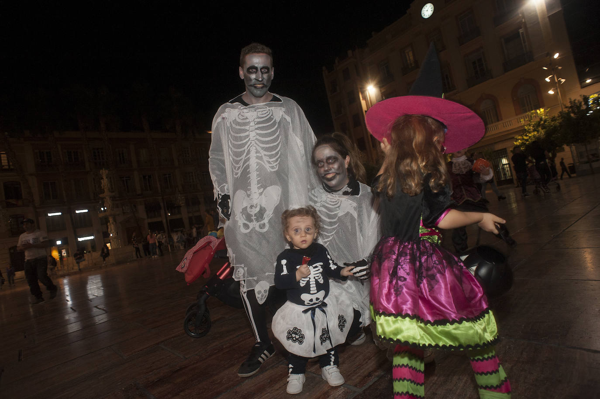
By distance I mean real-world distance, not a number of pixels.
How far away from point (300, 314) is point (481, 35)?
27128mm

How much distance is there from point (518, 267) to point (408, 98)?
264 cm

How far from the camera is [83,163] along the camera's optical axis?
33.6 metres

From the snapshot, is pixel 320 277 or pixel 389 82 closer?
pixel 320 277

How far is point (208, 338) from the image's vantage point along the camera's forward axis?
9.55 ft

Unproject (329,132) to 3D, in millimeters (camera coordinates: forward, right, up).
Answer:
(2467, 231, 515)

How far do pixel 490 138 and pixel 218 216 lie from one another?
25.3 metres

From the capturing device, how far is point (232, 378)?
2.06 meters

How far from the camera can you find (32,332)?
4285 mm

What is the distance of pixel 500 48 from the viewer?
22.1 m

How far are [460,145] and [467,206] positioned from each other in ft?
8.44

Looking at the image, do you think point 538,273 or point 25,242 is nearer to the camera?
point 538,273

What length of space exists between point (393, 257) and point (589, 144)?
853 inches

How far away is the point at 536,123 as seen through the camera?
60.6 ft

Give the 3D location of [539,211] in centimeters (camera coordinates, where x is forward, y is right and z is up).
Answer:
(657, 492, -25)

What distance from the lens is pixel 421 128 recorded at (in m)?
1.57

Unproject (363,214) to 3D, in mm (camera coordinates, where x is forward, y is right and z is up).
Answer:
(2254, 446, -106)

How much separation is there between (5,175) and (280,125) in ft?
125

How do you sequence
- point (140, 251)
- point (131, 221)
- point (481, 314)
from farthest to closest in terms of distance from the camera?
point (131, 221)
point (140, 251)
point (481, 314)

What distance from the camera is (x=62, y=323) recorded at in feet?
15.0

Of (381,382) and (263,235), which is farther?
(263,235)

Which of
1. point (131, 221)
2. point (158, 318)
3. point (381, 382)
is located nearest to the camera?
point (381, 382)

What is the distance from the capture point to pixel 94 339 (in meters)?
3.45
